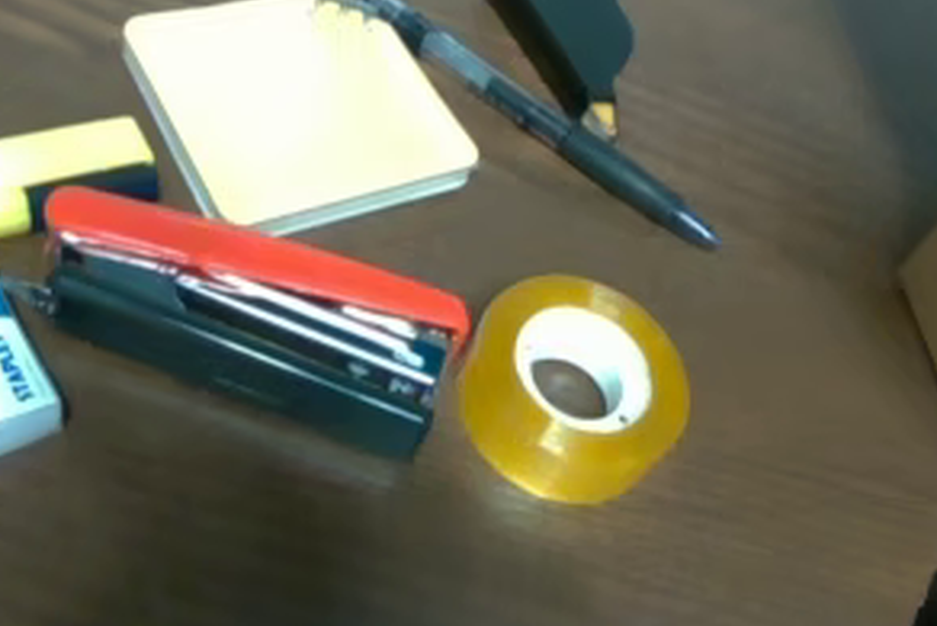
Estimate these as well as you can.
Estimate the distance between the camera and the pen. 32.4 cm
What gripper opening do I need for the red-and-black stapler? 3.8 cm
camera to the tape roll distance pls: 26.5 cm
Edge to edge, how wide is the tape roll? 5.4 cm
